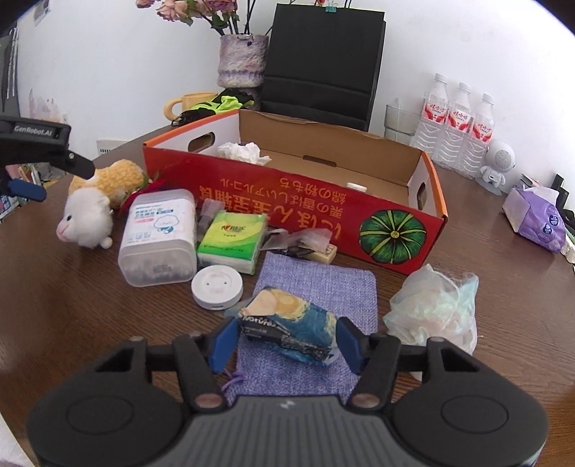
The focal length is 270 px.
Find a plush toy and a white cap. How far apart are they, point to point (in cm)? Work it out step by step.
Plush toy: at (84, 224), depth ≈ 19.9 cm
White cap: at (218, 286), depth ≈ 20.0 cm
Offset in the image plane ≈ 15.1 cm
Depth offset = 20.0 - 19.9 = 0.1 cm
Distance = √(offset in the image plane² + depth offset²) = √(15.1² + 0.1²) = 15.1 cm
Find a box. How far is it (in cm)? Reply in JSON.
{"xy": [390, 226], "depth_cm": 21.5}
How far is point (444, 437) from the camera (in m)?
0.04
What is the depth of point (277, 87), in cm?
52.5
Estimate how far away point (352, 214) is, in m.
0.22
